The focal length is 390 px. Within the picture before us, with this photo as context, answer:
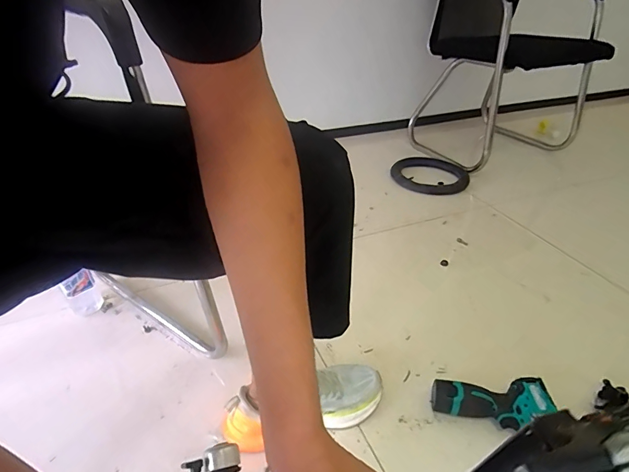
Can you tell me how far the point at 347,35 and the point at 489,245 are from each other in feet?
3.406

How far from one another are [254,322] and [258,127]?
139mm

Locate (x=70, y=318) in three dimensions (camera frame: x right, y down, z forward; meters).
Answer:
(-0.565, 0.190, 0.901)

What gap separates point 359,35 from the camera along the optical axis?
5.181 ft

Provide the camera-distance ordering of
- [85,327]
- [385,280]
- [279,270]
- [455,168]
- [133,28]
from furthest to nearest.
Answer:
1. [455,168]
2. [385,280]
3. [85,327]
4. [133,28]
5. [279,270]

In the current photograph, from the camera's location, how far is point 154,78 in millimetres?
498

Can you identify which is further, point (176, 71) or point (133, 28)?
point (133, 28)

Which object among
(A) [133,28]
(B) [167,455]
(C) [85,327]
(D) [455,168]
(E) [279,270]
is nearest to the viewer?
(E) [279,270]

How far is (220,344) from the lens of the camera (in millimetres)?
738

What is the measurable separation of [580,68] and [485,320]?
1.018 meters

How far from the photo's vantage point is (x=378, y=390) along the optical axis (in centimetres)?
67.6

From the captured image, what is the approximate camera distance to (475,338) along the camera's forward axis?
3.165 ft

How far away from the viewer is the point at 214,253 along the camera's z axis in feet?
1.192

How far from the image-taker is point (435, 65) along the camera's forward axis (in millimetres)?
1492

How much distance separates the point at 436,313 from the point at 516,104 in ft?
4.720

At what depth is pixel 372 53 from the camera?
155.6 cm

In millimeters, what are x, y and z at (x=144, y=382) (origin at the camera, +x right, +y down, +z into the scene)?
(-340, 295, 782)

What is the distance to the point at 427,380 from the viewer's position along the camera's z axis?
75.0cm

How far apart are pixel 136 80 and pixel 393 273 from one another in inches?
33.46

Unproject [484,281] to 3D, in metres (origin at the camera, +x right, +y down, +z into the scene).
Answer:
(0.448, 0.119, 1.027)

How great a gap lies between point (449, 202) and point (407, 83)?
56.2cm

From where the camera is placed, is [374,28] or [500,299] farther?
[374,28]

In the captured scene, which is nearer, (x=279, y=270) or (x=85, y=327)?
(x=279, y=270)
